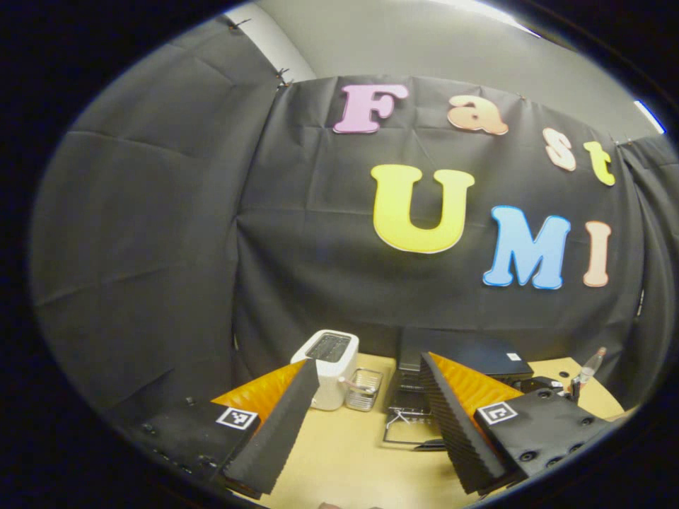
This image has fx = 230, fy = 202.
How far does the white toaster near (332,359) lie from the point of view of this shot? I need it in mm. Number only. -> 481
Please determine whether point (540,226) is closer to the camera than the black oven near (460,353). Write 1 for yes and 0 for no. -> 0
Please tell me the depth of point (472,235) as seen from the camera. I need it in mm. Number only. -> 647
